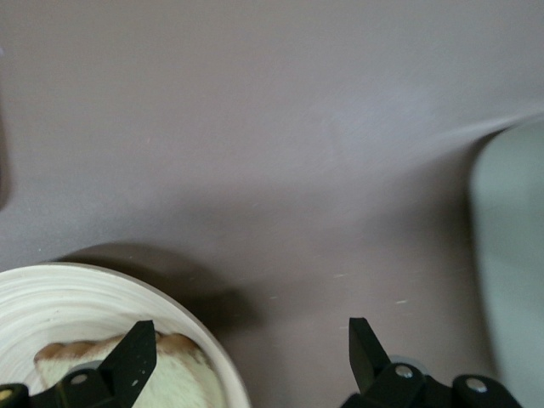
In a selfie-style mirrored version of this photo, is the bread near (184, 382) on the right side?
yes
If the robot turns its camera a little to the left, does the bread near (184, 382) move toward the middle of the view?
yes
